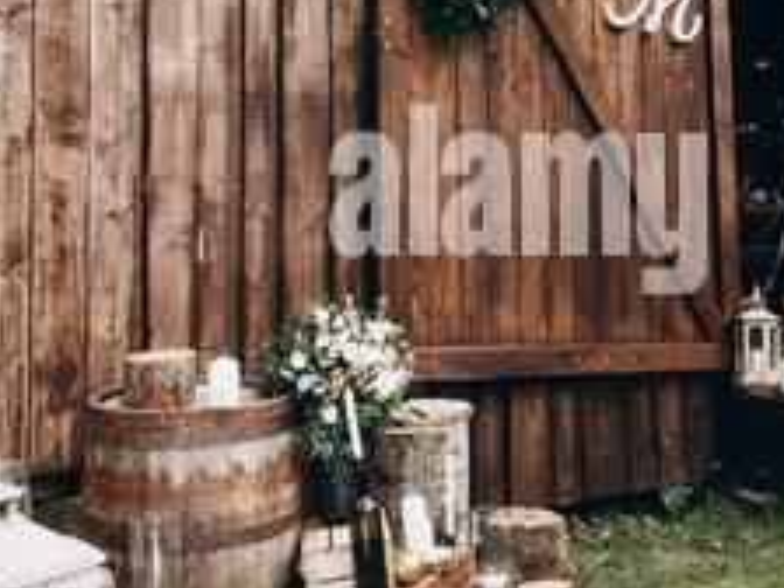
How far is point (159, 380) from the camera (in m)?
3.19
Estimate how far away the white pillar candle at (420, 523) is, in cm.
346.1
